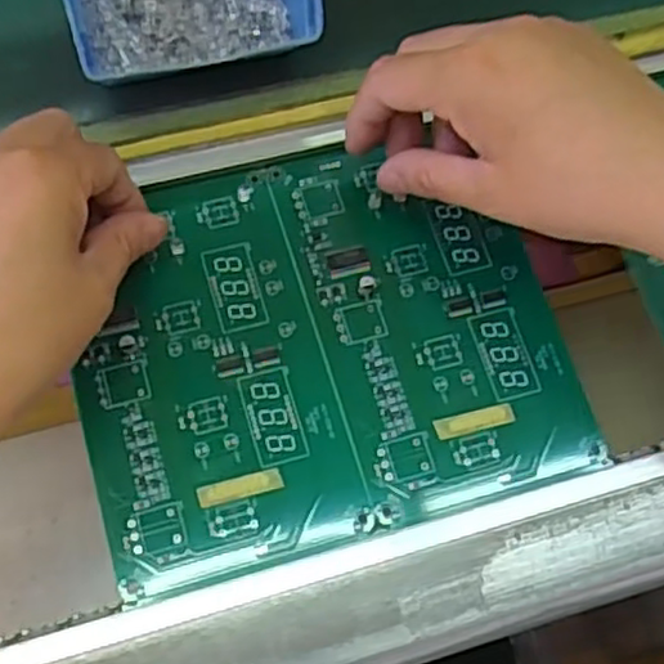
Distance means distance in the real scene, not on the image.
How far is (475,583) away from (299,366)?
0.112m

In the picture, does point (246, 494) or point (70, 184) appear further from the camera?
point (246, 494)

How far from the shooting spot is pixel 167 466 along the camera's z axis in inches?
13.25

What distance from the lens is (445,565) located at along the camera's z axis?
32.0cm

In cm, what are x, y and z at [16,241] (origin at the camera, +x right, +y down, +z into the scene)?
(-10.4, -3.0, 28.0)

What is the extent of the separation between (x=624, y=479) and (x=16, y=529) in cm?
29.0

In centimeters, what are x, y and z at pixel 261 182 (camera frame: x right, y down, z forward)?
(-3.2, -6.8, 39.3)

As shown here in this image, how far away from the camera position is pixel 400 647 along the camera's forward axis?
30.9 cm

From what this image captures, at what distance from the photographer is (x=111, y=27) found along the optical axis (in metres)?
0.383

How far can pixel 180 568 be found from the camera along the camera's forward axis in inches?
12.74

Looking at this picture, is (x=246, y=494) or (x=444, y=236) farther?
(x=444, y=236)

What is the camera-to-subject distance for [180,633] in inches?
11.93

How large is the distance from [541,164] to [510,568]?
15.1 centimetres

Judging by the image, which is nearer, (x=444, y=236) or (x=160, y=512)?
(x=160, y=512)

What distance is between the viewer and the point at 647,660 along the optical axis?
68.5cm

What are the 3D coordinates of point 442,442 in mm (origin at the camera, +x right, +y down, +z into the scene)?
(45, 45, 351)

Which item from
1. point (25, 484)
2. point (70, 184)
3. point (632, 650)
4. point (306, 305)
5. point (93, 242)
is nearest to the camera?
point (70, 184)

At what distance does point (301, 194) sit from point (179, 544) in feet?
0.543

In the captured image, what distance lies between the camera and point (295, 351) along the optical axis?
1.182 ft

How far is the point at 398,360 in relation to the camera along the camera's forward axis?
363mm

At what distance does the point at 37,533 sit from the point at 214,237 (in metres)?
0.178

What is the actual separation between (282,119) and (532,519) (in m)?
0.210

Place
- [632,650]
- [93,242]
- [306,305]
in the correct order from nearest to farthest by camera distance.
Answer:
[93,242] → [306,305] → [632,650]
